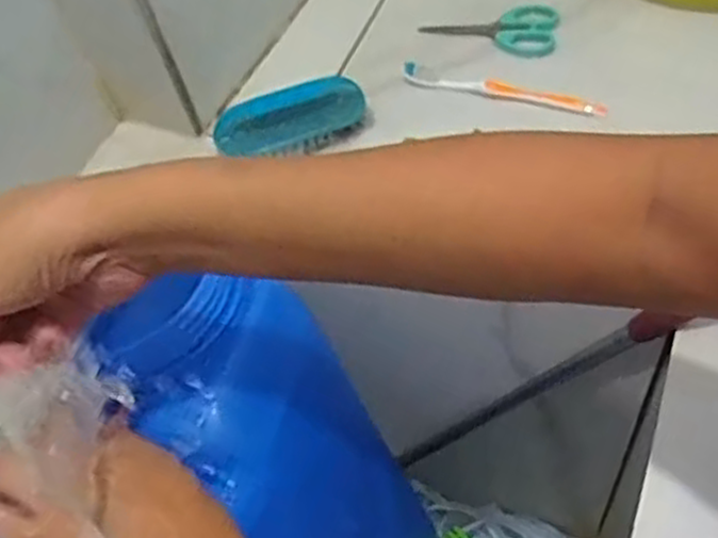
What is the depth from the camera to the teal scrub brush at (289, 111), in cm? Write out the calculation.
Edges: (213, 142), (365, 98)
Physical size across the line of sight ≈ 12.7 cm
Size in the image = √((365 − 213)² + (142 − 98)²) = 158 px
Focal length ≈ 830 px
Depth = focal length × physical size / size in the image = 830 × 12.7 / 158 = 66.7 cm
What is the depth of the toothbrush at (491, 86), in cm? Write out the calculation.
Edges: (402, 71), (606, 113)
Physical size across the line of sight ≈ 17.6 cm
Size in the image = √((606 − 402)² + (113 − 71)²) = 208 px
Depth = focal length × physical size / size in the image = 830 × 17.6 / 208 = 70.2 cm
